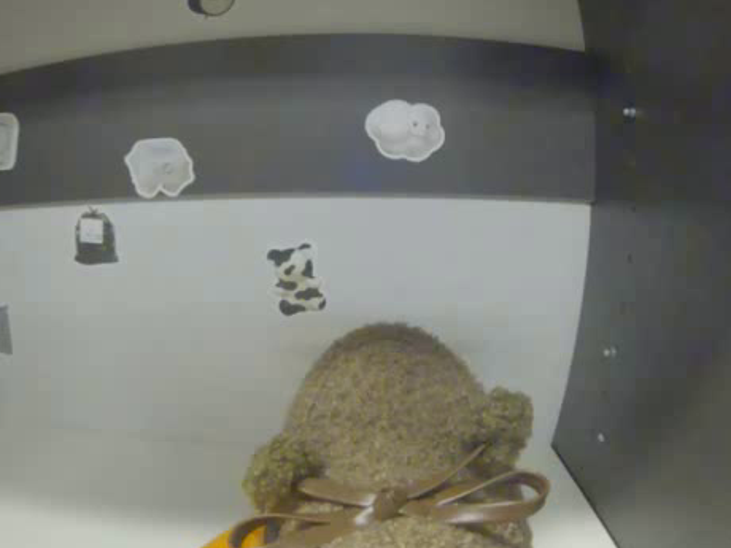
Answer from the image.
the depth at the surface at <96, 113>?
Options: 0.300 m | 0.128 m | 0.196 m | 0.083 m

0.300 m

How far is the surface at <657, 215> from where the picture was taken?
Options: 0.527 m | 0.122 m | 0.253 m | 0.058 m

0.253 m

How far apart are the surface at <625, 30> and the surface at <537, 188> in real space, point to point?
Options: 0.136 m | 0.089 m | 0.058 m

0.136 m

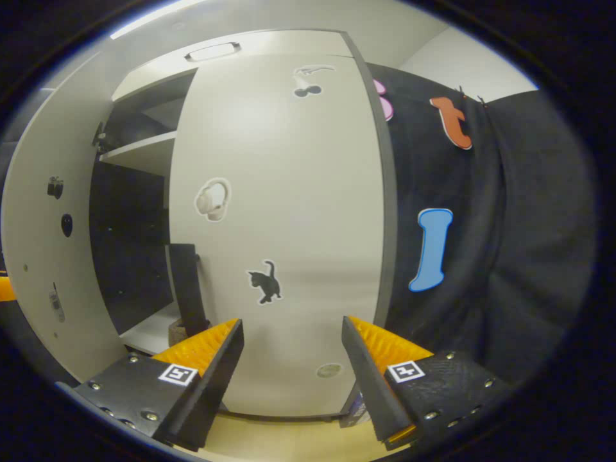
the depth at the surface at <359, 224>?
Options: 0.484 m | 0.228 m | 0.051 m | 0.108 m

0.228 m

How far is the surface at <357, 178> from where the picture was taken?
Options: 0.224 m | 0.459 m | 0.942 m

0.224 m

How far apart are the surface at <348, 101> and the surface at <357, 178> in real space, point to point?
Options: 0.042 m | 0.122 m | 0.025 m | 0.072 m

0.122 m

